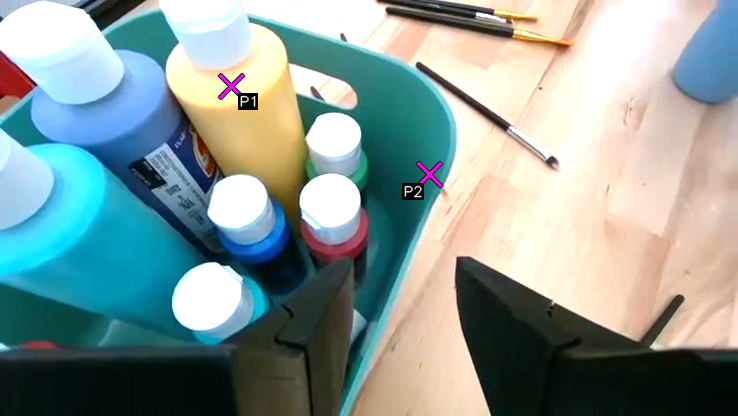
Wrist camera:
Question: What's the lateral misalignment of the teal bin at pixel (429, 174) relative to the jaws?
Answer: Best guess: 0.7 in right.

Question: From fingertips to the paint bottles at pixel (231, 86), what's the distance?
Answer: Approximately 3.9 in.

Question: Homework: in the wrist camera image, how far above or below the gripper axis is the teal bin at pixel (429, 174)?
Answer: It's 0.3 in up.

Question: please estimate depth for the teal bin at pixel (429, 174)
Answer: Depth: 7.4 in.

